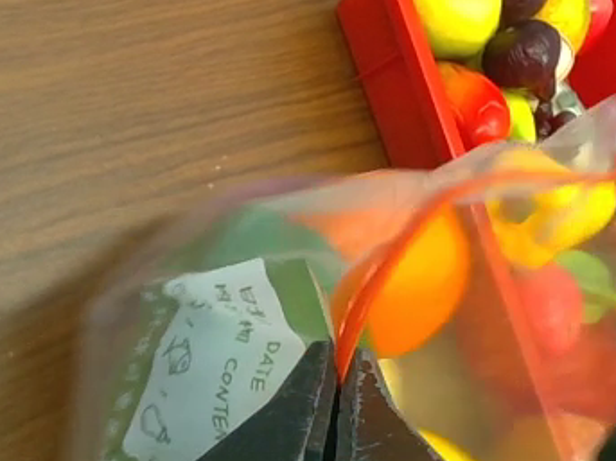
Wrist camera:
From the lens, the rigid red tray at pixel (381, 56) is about 469 millimeters away.
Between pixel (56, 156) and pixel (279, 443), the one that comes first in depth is pixel (279, 443).
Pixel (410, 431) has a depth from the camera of 94 millimeters.
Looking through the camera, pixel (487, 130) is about 437 millimeters away.
